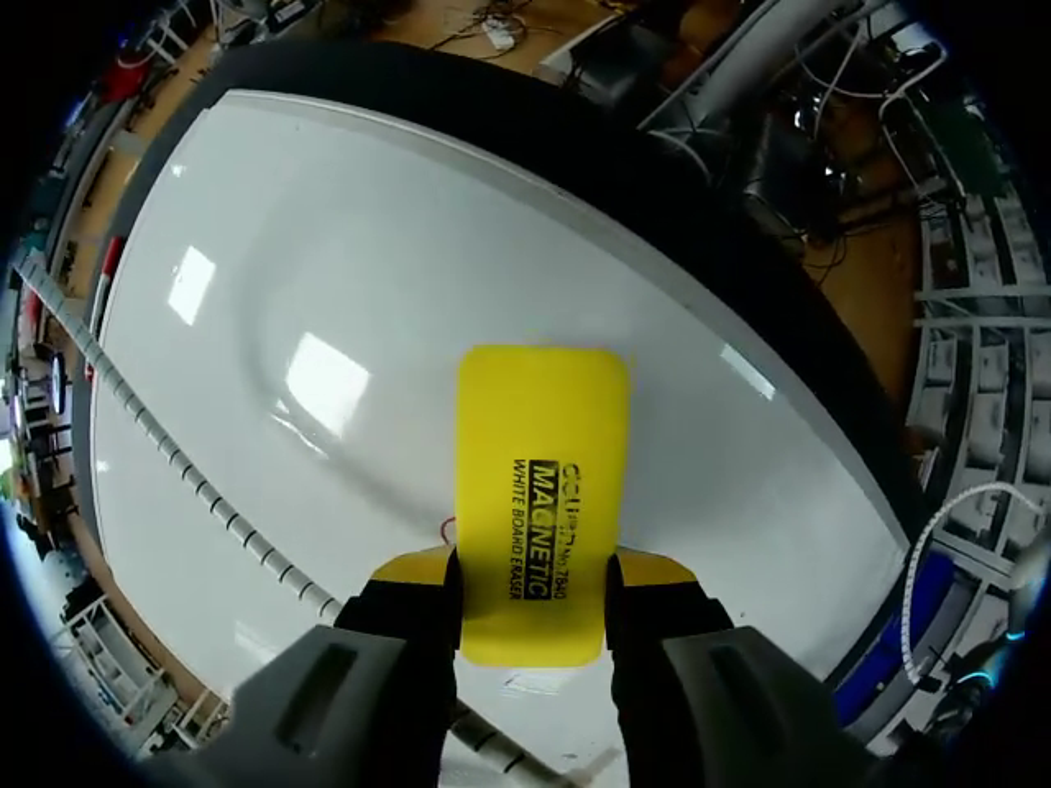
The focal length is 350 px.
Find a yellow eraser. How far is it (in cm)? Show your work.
Pixel: (542, 411)
Edge pixels: (454, 504), (619, 508)
Span in pixels = sqrt((619 - 454)^2 + (508 - 504)^2) = 165 px
Real span: about 4.8 cm
Distance from the camera = focal length * real span / span in pixels = 350 * 4.8 / 165 = 10.2 cm
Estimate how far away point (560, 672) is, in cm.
16.2
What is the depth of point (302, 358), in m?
0.14
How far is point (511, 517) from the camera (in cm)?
9.4
